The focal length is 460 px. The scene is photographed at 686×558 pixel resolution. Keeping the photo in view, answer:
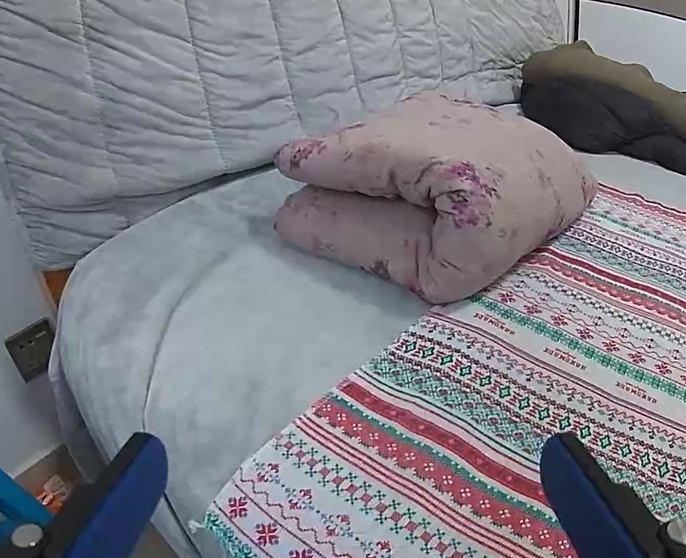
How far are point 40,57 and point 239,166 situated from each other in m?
0.33

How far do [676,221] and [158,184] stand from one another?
751mm

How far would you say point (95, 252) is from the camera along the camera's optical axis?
537mm

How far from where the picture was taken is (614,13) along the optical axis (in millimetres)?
1792

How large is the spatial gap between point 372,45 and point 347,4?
92 millimetres

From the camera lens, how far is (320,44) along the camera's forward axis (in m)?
0.67

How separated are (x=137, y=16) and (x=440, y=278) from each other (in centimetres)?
50.7

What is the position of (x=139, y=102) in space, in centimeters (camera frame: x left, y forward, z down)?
(26.5, 51.6, -23.4)

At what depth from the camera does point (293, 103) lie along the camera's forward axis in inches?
25.99

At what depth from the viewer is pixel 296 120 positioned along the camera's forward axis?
2.196ft

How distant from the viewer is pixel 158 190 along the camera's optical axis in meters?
0.56

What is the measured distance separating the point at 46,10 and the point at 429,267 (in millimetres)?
564

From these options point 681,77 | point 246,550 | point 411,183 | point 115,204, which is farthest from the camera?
point 681,77

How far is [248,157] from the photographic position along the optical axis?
631 millimetres

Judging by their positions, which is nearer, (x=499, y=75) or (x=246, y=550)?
(x=246, y=550)

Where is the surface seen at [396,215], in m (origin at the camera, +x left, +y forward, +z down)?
(-0.051, 0.434, -0.062)

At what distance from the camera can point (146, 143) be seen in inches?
21.20

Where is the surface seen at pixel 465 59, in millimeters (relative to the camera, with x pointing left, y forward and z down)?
(-285, 960, -527)

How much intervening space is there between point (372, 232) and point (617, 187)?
49.4 cm

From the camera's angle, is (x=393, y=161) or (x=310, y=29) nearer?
(x=393, y=161)

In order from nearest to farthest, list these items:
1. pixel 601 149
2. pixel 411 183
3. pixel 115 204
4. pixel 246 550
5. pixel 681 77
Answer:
pixel 246 550
pixel 411 183
pixel 115 204
pixel 601 149
pixel 681 77

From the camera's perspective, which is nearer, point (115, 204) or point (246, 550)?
point (246, 550)

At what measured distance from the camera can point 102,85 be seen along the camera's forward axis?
48.3 centimetres
